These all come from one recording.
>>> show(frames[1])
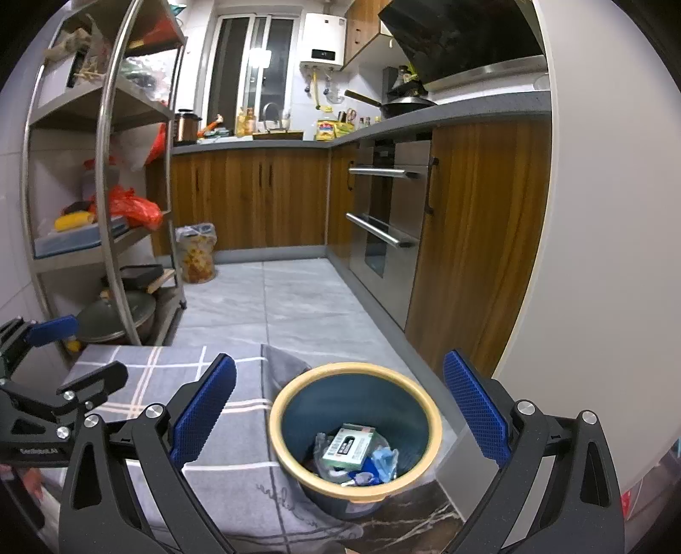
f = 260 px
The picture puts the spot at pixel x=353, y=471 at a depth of 37.5 centimetres.
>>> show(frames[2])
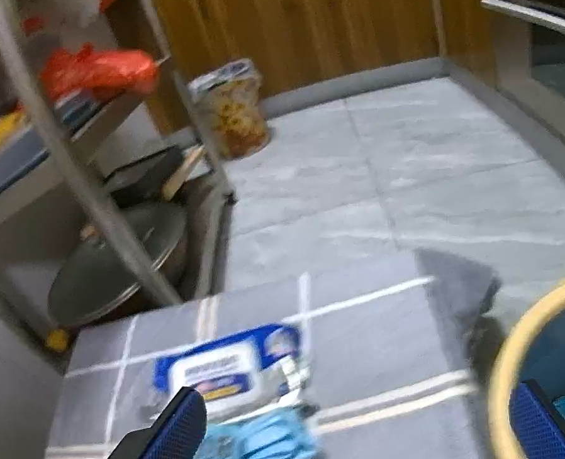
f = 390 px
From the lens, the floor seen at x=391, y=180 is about 95.6 centimetres away.
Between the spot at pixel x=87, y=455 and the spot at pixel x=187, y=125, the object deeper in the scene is the spot at pixel x=187, y=125.
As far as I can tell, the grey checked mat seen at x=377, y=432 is 27.7 centimetres from the camera.
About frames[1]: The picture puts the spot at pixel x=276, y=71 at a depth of 171.1 centimetres.
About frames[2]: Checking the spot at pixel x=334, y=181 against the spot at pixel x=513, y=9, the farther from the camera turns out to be the spot at pixel x=334, y=181.
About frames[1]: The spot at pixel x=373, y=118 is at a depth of 168.8 centimetres.
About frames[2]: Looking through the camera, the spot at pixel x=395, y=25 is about 130.4 centimetres away.
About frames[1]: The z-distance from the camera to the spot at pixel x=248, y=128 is 177.7 centimetres.
